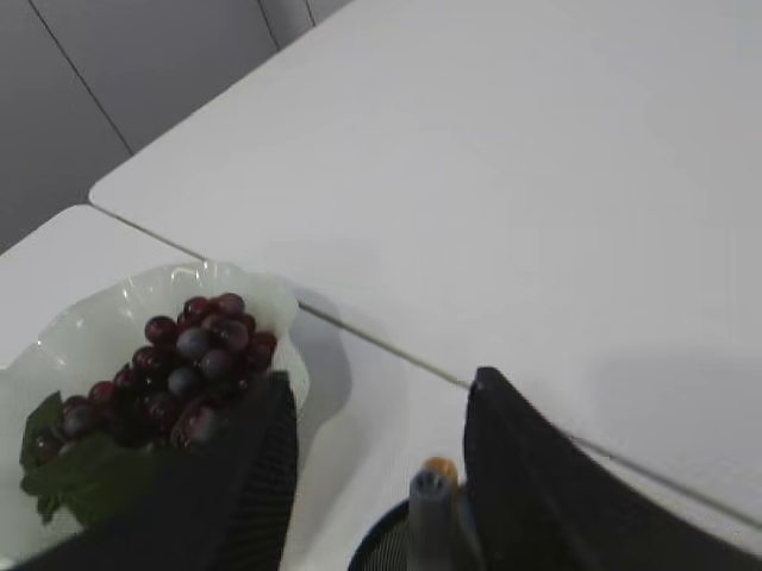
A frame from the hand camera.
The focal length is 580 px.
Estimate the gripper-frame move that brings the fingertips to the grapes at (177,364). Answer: 12 cm to the left; 13 cm down; 20 cm forward.
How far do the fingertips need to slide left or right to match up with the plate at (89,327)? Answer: 20 cm to the left.
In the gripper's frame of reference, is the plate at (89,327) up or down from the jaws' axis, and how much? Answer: 14 cm down.
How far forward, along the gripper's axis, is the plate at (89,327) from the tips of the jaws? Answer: 27 cm.
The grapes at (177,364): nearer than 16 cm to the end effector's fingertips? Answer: No.
